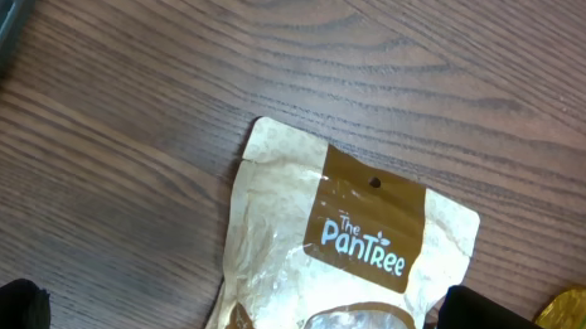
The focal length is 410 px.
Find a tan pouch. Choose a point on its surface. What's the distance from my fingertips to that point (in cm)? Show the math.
Where the fingertips would meet: at (233, 305), depth ≈ 9.5 cm
Tan pouch: at (350, 242), depth ≈ 21.6 cm
Forward = object depth - fingertip depth = 21.6 - 9.5 = 12.1 cm
Right of the fingertips ≈ 6.1 cm
Down from the fingertips ≈ 1.0 cm
Distance = √(forward² + right² + down²) = √(12.1² + 6.1² + 1.0²) = 13.6 cm
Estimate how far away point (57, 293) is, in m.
0.23
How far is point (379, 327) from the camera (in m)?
0.22
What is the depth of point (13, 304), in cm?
8.5
